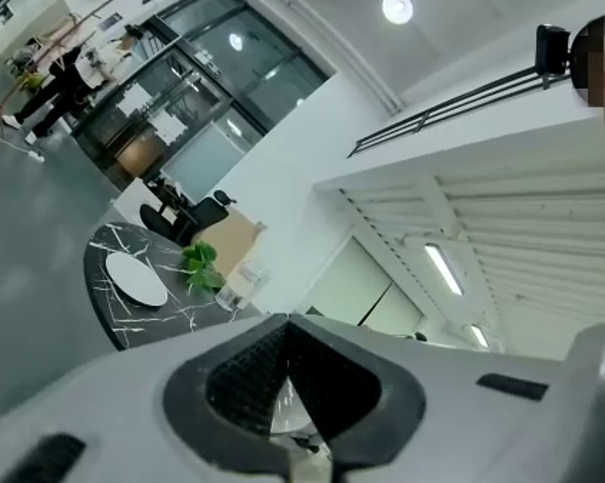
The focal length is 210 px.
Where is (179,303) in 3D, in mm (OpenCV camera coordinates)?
(-294, 159, 477)

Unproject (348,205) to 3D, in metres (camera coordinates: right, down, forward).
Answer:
(0.849, -0.661, 3.912)

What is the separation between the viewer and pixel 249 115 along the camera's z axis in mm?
3353

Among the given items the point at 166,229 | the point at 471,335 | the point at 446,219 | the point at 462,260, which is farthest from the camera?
the point at 471,335

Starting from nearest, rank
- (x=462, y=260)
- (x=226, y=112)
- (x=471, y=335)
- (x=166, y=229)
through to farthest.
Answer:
(x=166, y=229) → (x=462, y=260) → (x=226, y=112) → (x=471, y=335)

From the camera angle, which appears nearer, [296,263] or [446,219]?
[446,219]

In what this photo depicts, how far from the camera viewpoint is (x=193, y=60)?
278.2 cm

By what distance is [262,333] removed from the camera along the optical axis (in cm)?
9.1

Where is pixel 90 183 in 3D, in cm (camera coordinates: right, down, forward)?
(-281.2, -67.9, 205.2)

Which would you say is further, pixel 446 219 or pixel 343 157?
pixel 343 157

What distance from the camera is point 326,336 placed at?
9.0cm

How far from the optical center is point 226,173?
313.4 cm

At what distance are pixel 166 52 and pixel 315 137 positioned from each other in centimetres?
328.6

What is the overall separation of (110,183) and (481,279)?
238.97 inches

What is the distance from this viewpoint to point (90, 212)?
169.2 cm

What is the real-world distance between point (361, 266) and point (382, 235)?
747 mm

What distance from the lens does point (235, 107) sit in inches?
128.47

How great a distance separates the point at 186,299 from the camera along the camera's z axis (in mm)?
526

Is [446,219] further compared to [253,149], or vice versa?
[253,149]

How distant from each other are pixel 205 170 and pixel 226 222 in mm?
1005

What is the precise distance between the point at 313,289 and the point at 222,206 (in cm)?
236.9

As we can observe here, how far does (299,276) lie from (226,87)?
3.635 meters

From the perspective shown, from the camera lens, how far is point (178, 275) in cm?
60.5
